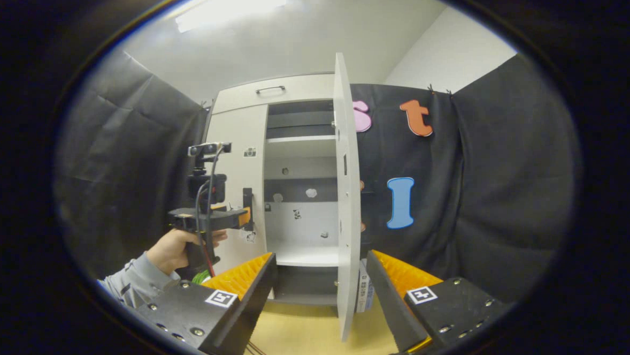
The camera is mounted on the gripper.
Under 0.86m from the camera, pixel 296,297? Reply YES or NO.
YES.

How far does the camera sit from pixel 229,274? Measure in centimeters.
Roughly 8.4cm.

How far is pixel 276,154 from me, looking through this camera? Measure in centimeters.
Roughly 60.4cm.

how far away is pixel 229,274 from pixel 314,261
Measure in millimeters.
Roughly 381mm.

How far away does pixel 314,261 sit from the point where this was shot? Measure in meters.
Roughly 0.408m.

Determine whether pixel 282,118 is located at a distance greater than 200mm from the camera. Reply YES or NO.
YES.

